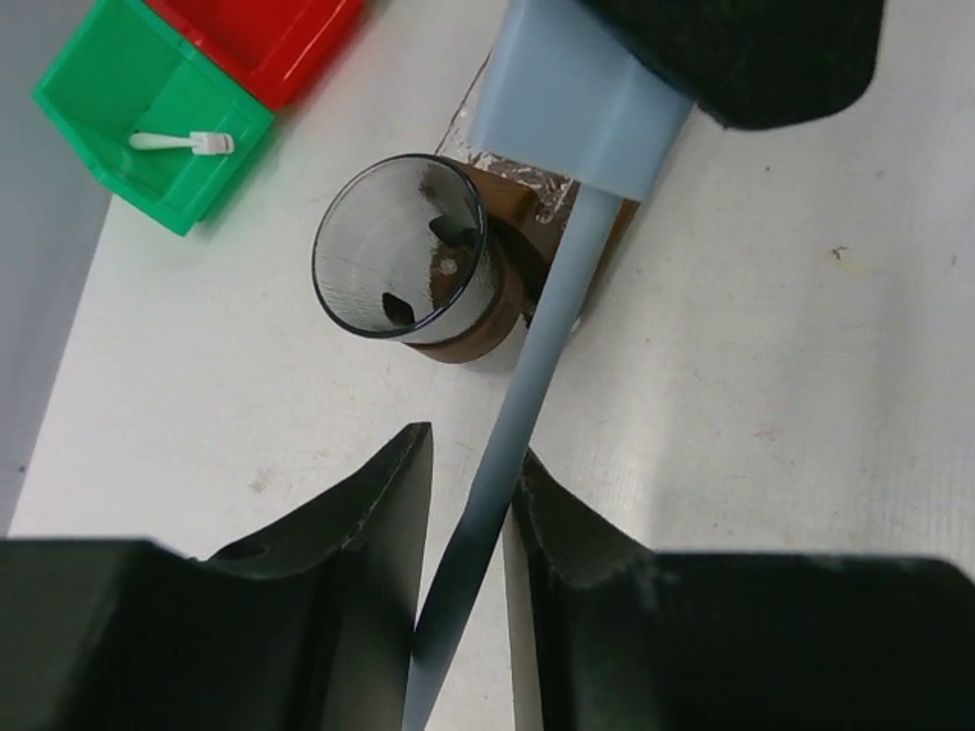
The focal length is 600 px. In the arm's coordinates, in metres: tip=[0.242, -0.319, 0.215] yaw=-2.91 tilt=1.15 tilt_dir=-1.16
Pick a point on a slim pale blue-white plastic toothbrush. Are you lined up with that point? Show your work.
Slim pale blue-white plastic toothbrush: at (543, 358)
Spot straight below the gripper: (614, 482)
Error right in the image ≈ 0.032 m (measured in the arm's xy plane; from this camera angle, the point appears left of the landing spot)
Error up in the image ≈ 0.010 m
Image right, in the arm's axes = (cos(yaw), sin(yaw)) = (cos(-2.91), sin(-2.91)) = (-0.973, -0.230)
Image up, in the arm's axes = (-sin(yaw), cos(yaw)) = (0.230, -0.973)
Move = error right × image right + error up × image up = 0.032 × (-0.973, -0.230) + 0.010 × (0.230, -0.973) = (-0.029, -0.017) m
Target = tip + move = (0.242, -0.319) + (-0.029, -0.017) = (0.213, -0.336) m
Distance to move = √((-0.029)² + (-0.017)²) = 0.034 m
Lined up (within 0.02 m)? 0.034 ≥ 0.02, so no
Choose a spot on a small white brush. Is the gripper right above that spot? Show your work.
Small white brush: at (185, 140)
Spot straight below the gripper: (614, 482)
Error right in the image ≈ -0.307 m
Error up in the image ≈ 0.256 m
Image right, in the arm's axes = (cos(yaw), sin(yaw)) = (cos(-2.91), sin(-2.91)) = (-0.973, -0.230)
Image up, in the arm's axes = (-sin(yaw), cos(yaw)) = (0.230, -0.973)
Move = error right × image right + error up × image up = -0.307 × (-0.973, -0.230) + 0.256 × (0.230, -0.973) = (0.358, -0.178) m
Target = tip + move = (0.242, -0.319) + (0.358, -0.178) = (0.600, -0.497) m
Distance to move = √(0.358² + (-0.178)²) = 0.400 m
Lined up (within 0.02 m)? 0.400 ≥ 0.02, so no
